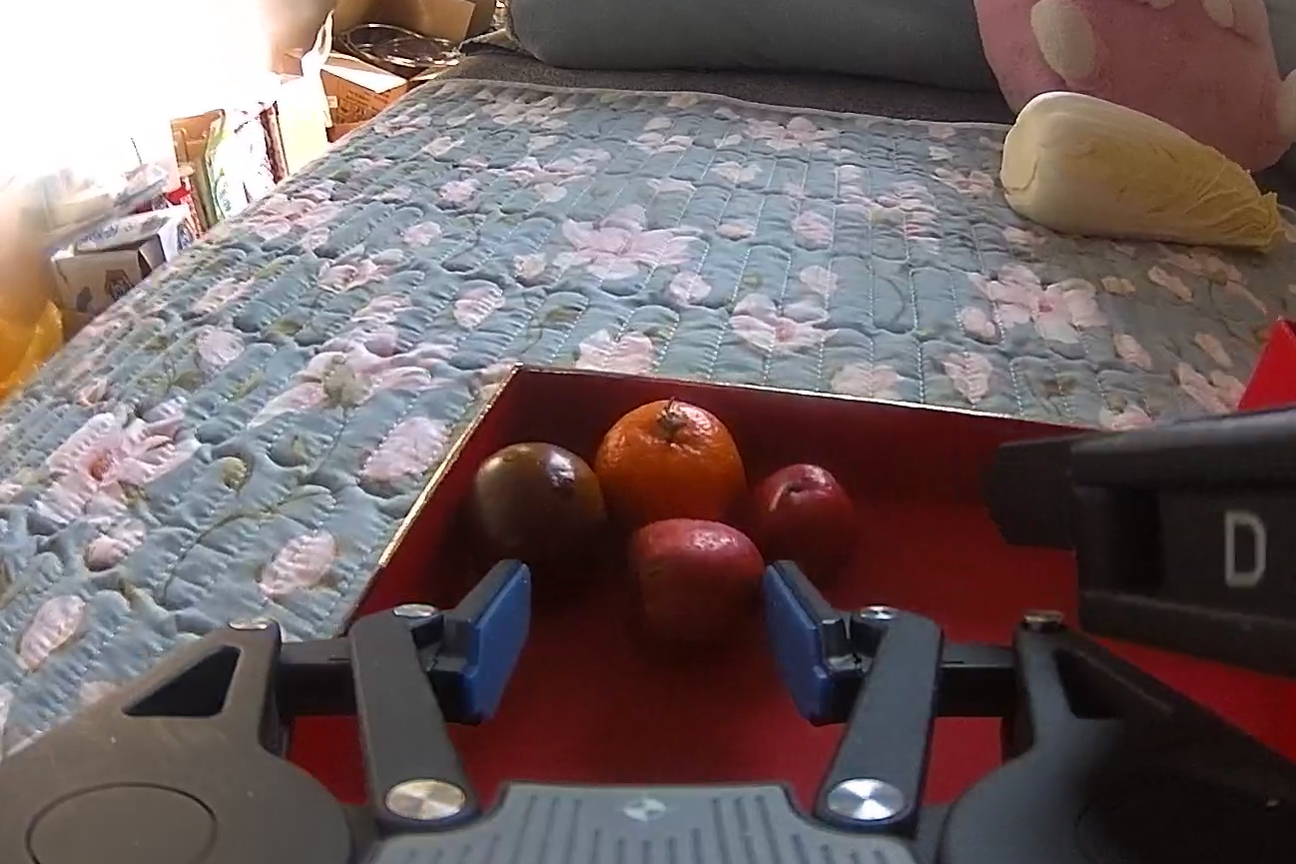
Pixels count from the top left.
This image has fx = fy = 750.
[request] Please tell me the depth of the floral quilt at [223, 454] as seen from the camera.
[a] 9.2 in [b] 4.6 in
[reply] [a] 9.2 in
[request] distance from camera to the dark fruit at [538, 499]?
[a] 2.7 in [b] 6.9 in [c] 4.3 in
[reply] [b] 6.9 in
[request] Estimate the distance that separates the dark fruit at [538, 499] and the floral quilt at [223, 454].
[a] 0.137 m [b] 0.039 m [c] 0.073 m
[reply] [a] 0.137 m
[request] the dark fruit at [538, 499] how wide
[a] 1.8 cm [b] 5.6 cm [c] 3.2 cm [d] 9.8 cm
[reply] [c] 3.2 cm
